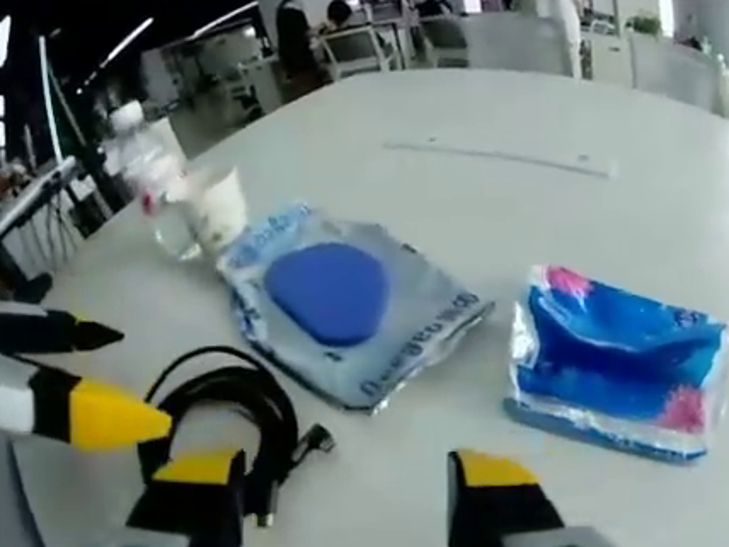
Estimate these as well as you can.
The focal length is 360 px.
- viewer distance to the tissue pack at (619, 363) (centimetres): 15.2
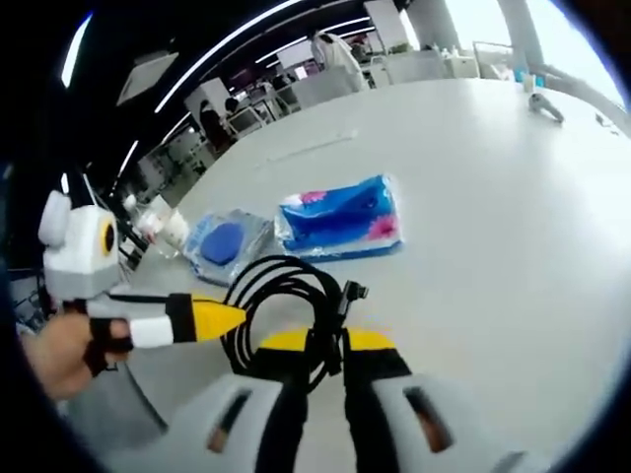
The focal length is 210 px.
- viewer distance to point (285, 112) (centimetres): 380.9
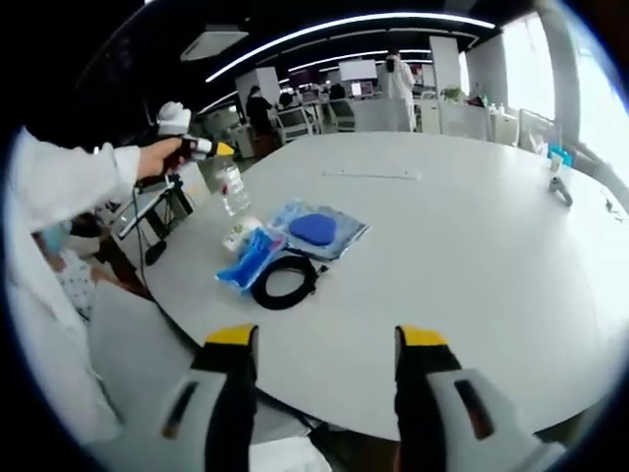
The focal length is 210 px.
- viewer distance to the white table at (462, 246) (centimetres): 30.8
